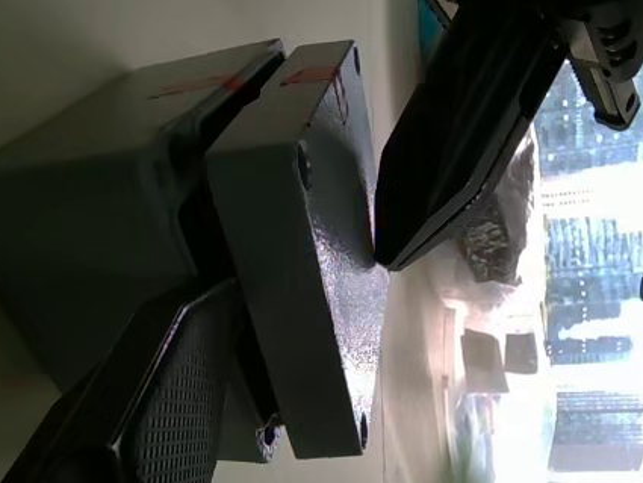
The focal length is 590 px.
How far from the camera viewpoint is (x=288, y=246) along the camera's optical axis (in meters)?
0.093

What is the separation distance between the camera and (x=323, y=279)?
96 mm

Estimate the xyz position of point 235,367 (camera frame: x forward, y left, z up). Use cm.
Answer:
(10.6, 1.5, -2.2)

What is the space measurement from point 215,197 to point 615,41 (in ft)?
0.313

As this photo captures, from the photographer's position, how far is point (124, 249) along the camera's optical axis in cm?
9.3

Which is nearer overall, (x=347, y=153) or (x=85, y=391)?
(x=85, y=391)

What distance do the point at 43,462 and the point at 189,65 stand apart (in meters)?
0.097

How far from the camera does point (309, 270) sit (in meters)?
0.095

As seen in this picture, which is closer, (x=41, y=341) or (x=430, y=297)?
(x=41, y=341)

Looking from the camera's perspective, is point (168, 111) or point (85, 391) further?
point (168, 111)

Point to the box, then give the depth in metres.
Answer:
[80,232], 0.093 metres

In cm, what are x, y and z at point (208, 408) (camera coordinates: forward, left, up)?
(8.4, 1.6, -2.3)

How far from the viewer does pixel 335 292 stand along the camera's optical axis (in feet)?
0.338

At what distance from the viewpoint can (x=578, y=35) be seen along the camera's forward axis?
130mm

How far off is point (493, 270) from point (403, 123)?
0.368 meters

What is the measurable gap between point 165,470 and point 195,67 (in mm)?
91

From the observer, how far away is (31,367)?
0.381ft

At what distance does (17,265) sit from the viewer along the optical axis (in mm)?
102
